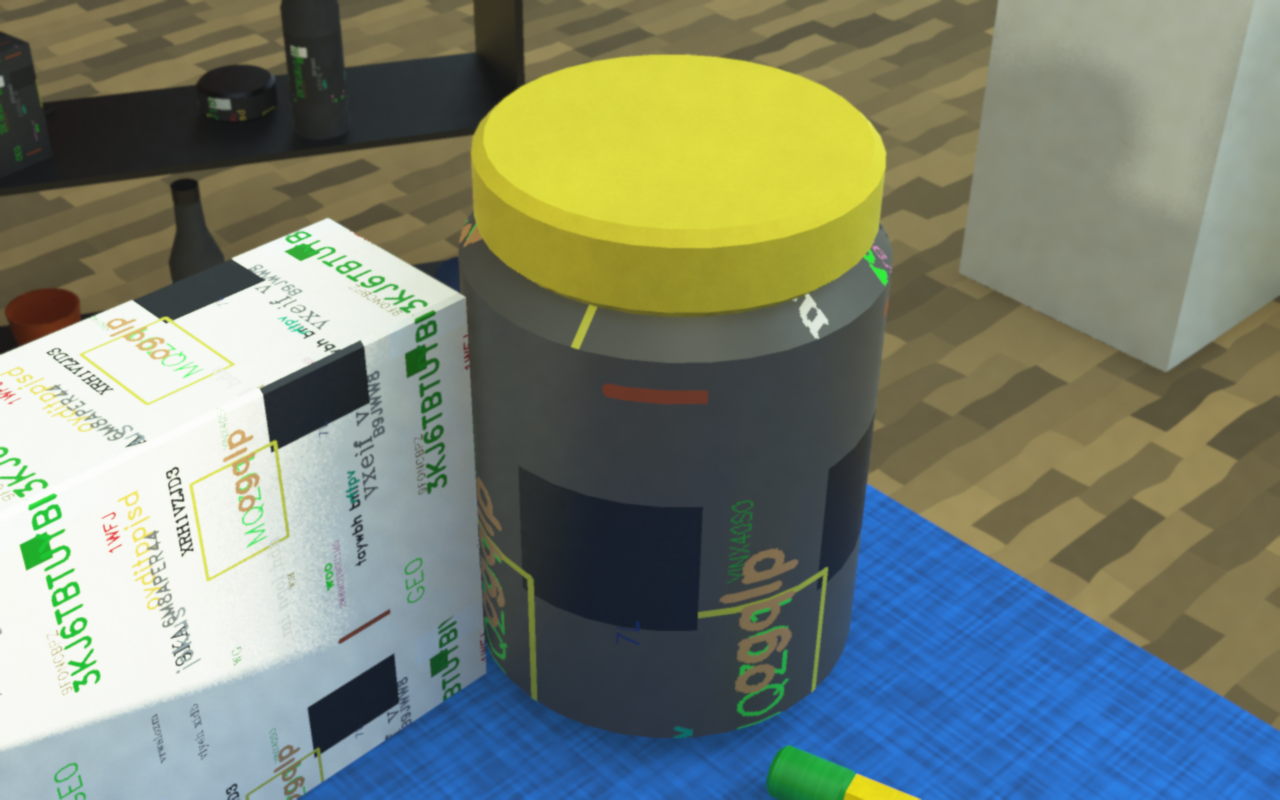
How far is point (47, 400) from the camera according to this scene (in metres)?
0.239

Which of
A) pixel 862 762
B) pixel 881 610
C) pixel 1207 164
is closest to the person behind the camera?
pixel 862 762

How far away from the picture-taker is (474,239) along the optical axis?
10.66 inches

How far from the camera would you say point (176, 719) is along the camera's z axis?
257 millimetres

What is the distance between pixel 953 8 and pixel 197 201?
1.543 meters

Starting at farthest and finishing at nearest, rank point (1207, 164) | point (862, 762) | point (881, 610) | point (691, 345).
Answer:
point (1207, 164) → point (881, 610) → point (862, 762) → point (691, 345)

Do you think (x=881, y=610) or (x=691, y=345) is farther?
(x=881, y=610)

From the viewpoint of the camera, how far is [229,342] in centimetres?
25.2

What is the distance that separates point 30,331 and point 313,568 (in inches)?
66.17

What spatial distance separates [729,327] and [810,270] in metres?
0.015

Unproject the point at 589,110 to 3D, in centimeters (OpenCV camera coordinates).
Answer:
(-0.8, -4.7, 27.1)

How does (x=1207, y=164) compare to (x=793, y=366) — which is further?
(x=1207, y=164)

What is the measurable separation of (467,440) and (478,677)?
0.181ft

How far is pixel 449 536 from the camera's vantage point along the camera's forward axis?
28.7 centimetres

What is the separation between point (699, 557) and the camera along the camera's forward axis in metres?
0.269

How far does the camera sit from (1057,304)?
2.013 m

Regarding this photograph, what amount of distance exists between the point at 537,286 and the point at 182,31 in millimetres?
2640

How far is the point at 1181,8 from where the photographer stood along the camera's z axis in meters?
1.735

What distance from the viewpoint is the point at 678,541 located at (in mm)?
267

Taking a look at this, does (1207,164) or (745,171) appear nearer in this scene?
(745,171)

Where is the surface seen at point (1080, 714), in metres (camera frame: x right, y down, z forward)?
(0.082, 0.058, 0.307)

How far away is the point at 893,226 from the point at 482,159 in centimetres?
200.2

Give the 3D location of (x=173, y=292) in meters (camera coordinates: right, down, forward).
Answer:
(-0.074, -0.017, 0.263)
